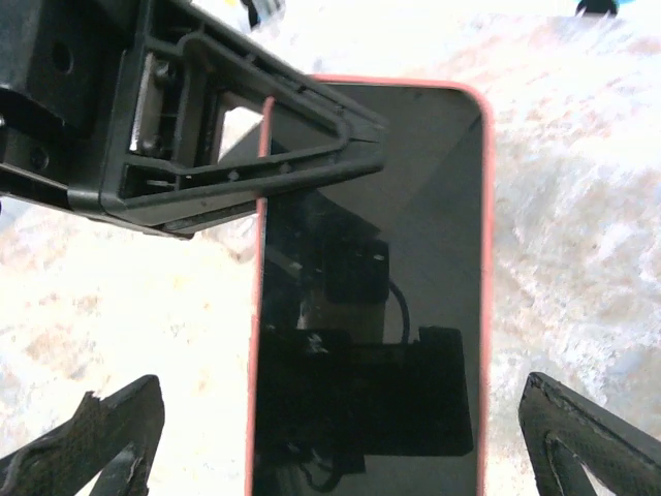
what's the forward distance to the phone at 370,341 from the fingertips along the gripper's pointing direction Roughly 1.1in
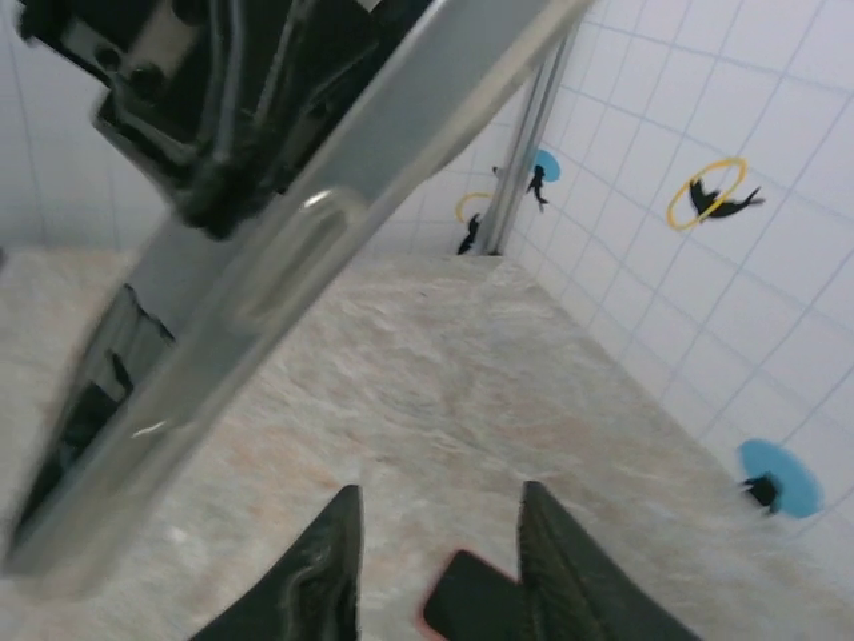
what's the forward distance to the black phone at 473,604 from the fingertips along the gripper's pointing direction Roughly 6.9in
